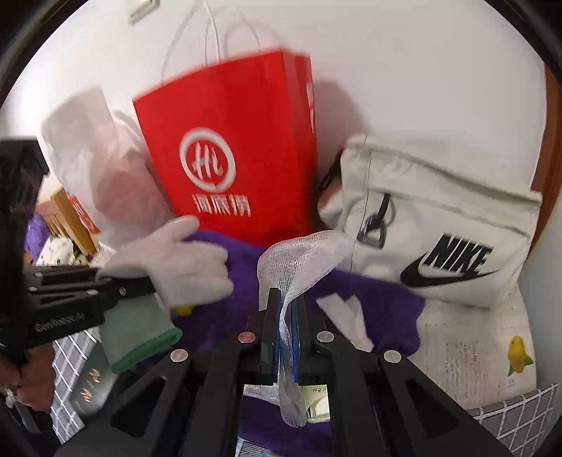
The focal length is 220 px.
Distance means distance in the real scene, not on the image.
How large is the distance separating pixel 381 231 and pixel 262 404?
0.734 feet

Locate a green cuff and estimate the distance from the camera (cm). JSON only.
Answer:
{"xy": [137, 330], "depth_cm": 11.9}

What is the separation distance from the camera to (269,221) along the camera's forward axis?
0.919ft

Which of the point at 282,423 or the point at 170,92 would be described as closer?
the point at 282,423

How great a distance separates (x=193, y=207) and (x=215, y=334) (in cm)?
18.9

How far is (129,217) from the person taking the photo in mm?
295

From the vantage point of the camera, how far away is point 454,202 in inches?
7.12

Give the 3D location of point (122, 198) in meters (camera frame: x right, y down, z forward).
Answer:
(-0.267, -0.066, 0.277)

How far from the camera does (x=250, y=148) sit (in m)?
0.217

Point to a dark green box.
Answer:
(88, 390)

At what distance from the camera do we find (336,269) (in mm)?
257

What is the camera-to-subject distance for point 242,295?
276mm

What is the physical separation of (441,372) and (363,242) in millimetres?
189

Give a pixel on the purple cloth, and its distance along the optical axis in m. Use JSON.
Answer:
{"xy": [372, 299], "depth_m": 0.228}

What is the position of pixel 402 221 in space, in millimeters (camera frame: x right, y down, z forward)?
(127, -19, 210)

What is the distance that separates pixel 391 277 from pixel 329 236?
0.444 ft

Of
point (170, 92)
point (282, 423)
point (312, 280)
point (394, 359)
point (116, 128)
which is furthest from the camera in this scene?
point (116, 128)

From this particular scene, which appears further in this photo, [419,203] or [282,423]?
[419,203]

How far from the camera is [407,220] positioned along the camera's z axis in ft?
0.678

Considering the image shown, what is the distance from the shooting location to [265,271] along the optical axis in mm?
148

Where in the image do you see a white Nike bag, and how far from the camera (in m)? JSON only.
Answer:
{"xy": [439, 225], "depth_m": 0.190}
